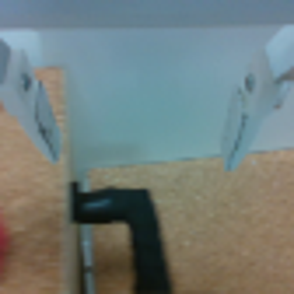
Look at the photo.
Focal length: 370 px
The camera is forty-five centimetres above the table.
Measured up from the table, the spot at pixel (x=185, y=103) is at twelve centimetres.
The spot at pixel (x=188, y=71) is seventeen centimetres above the table.
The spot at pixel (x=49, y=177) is twenty-three centimetres above the table.
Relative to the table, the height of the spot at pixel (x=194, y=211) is zero centimetres.
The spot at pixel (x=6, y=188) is twenty-three centimetres above the table.
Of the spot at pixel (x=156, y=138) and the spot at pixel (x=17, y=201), the spot at pixel (x=17, y=201) is higher.
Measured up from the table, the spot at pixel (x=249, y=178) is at zero centimetres.
